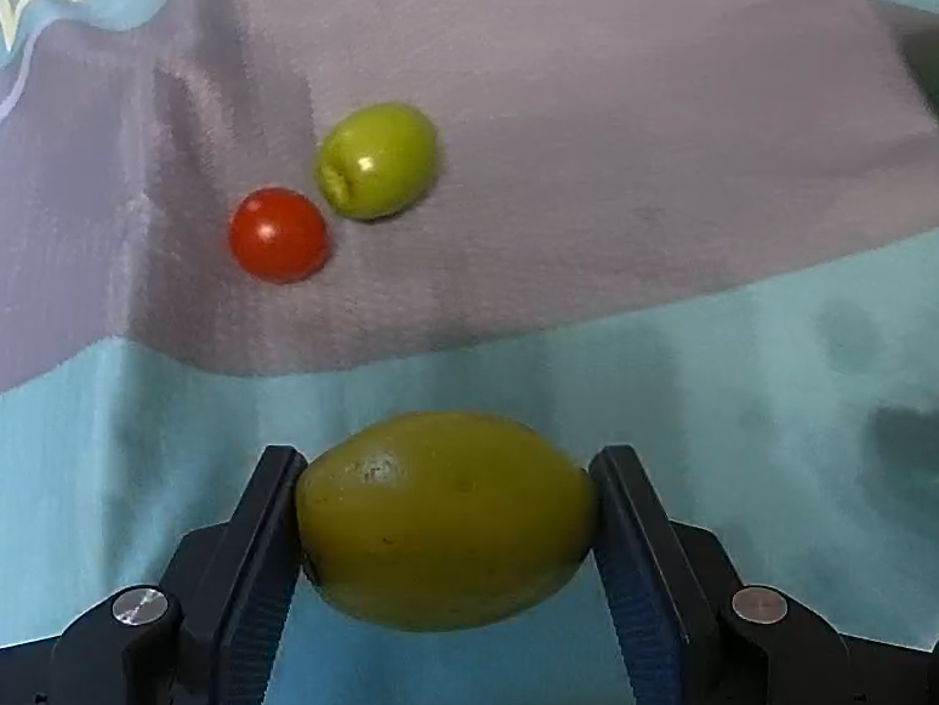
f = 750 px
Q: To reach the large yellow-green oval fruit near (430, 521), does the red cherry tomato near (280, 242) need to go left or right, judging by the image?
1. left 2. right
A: 2
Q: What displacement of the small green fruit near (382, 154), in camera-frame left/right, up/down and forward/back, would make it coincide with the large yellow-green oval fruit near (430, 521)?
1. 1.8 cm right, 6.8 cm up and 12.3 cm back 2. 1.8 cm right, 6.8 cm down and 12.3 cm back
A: 2
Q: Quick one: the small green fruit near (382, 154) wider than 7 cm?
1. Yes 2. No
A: 2
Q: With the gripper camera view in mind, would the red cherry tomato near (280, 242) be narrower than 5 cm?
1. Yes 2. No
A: 1
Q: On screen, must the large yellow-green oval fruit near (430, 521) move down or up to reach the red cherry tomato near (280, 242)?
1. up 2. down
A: 1
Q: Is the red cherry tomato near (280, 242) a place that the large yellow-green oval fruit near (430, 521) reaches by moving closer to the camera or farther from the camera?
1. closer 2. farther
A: 2
